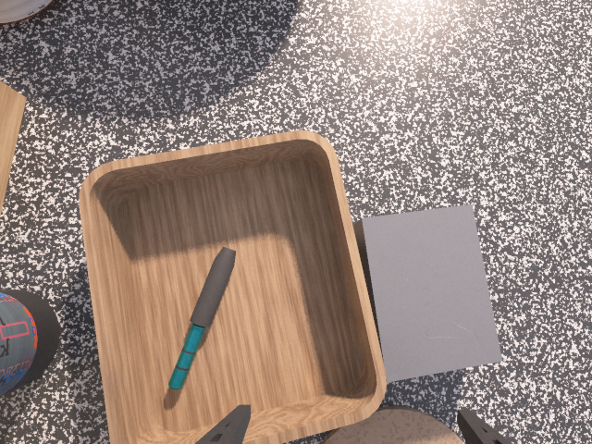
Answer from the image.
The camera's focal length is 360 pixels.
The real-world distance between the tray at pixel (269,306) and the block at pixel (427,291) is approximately 8 cm.
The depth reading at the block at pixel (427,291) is 15 cm.
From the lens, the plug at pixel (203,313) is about 17 cm away.
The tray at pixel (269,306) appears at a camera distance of 18 cm.
